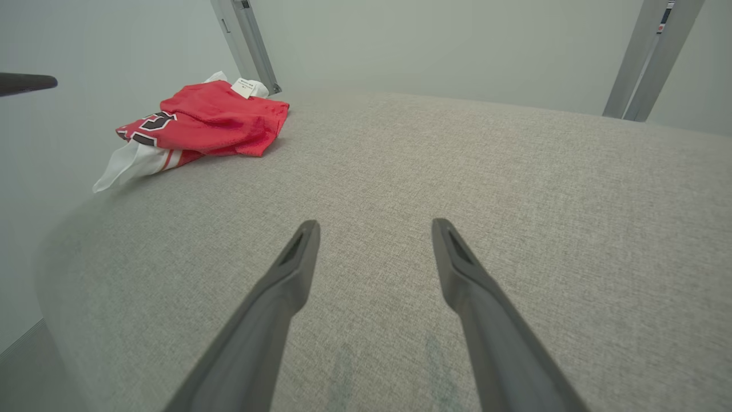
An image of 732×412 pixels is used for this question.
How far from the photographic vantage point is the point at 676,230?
0.174 meters

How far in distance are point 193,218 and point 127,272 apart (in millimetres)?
71

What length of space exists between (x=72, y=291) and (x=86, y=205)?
0.150m

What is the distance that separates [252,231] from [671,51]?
0.691 metres

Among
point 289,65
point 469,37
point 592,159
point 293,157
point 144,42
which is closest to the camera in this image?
point 592,159

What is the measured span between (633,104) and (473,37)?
33.0cm

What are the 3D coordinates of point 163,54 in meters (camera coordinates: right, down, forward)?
(-0.502, -0.377, 0.679)

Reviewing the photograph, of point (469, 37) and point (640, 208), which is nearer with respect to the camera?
point (640, 208)

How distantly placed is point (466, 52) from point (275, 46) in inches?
24.22

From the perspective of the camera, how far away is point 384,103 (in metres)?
0.408

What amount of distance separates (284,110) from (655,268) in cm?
43.0

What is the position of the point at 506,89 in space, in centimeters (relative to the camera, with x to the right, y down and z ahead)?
(31.1, -25.6, 61.5)

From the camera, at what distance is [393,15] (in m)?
0.646

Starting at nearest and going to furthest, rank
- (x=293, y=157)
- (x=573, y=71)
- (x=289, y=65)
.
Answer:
(x=293, y=157)
(x=573, y=71)
(x=289, y=65)

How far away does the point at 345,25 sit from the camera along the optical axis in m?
0.729

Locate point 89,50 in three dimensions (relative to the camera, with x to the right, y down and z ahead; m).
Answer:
(-0.579, -0.325, 0.554)

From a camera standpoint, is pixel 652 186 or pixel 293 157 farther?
pixel 293 157

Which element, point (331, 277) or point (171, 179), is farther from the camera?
point (171, 179)

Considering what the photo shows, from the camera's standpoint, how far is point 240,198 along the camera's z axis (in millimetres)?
281

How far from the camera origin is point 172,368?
0.592 ft

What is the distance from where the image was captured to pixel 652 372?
0.408 ft

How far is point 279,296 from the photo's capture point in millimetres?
75

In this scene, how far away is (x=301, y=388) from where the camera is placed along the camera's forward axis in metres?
0.154
